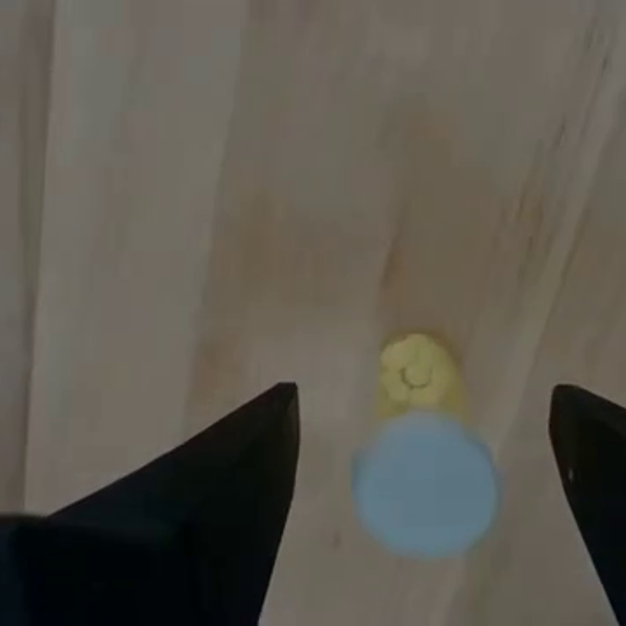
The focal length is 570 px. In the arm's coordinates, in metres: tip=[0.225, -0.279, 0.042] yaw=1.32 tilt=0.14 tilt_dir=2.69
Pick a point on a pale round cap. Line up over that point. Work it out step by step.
Pale round cap: pixel (421, 479)
Spot straight below the gripper: (434, 417)
Error right in the image ≈ -0.004 m
Error up in the image ≈ -0.006 m
Image right, in the arm's axes = (cos(yaw), sin(yaw)) = (cos(1.32), sin(1.32)) = (0.248, 0.969)
Image up, in the arm's axes = (-sin(yaw), cos(yaw)) = (-0.969, 0.248)
Move = error right * image right + error up * image up = -0.004 * (0.248, 0.969) + (-0.006) * (-0.969, 0.248) = (0.005, -0.005) m
Goal = tip + move = (0.225, -0.279) + (0.005, -0.005) = (0.230, -0.284) m
Distance to move = sqrt(0.005^2 + (-0.005)^2) = 0.007 m
Lined up before moving (within 0.02 m)? 0.007 < 0.02, so yes
